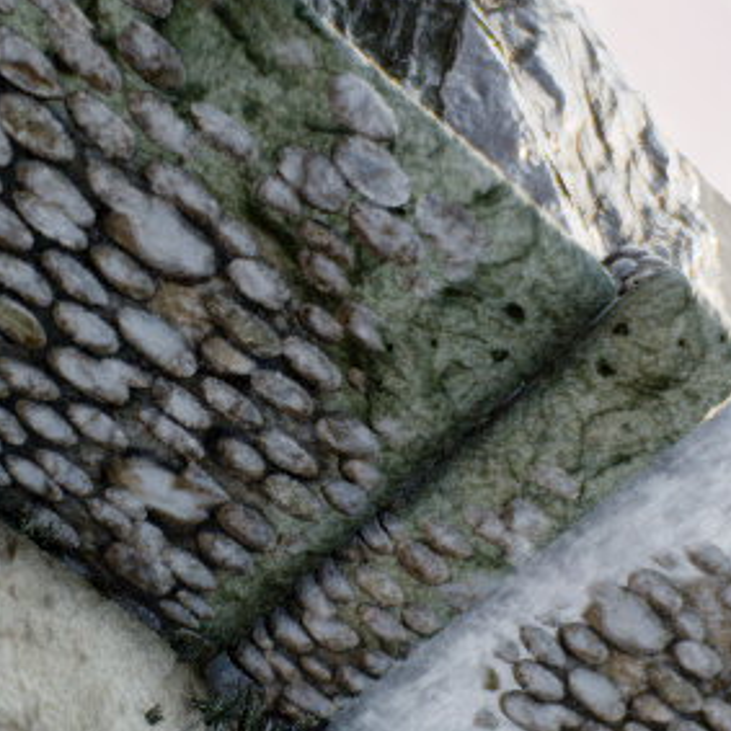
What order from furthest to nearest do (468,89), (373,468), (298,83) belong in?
(468,89)
(373,468)
(298,83)

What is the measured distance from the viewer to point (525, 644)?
463cm

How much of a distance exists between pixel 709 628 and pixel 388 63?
4375mm

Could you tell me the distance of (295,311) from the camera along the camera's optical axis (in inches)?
153

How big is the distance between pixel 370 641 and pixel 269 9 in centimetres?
314

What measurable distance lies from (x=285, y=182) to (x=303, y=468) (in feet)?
4.69

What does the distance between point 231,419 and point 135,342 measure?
1.99 feet

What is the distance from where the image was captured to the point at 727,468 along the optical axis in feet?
14.1

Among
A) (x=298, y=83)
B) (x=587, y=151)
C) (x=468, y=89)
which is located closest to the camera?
(x=298, y=83)

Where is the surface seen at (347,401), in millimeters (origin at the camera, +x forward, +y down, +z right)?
(4057, 185, -106)

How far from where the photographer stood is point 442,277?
3.85 m

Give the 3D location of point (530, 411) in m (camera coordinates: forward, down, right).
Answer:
(3.99, 0.23, 0.75)

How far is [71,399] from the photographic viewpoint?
4003mm

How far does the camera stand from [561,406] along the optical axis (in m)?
3.96

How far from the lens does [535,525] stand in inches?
165

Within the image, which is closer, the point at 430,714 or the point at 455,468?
the point at 455,468

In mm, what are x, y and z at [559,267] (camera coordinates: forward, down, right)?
(3862, -430, 843)

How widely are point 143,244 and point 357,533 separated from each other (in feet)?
6.03

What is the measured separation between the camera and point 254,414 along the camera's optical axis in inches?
160

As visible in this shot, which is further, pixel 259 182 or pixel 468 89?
pixel 468 89

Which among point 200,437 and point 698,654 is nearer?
point 200,437

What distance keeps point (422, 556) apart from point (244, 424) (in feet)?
3.70

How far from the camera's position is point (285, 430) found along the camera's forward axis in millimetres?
4102
